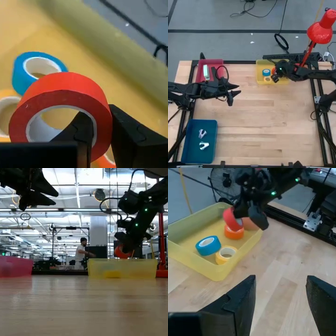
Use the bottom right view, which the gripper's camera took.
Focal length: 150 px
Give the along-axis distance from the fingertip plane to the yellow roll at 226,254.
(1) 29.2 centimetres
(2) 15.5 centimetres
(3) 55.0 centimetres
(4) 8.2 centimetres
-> (1) 29.2 centimetres
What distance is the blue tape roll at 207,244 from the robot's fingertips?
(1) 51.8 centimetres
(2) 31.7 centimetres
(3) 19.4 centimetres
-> (2) 31.7 centimetres
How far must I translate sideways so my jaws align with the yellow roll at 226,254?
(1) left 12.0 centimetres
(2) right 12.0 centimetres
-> (1) left 12.0 centimetres
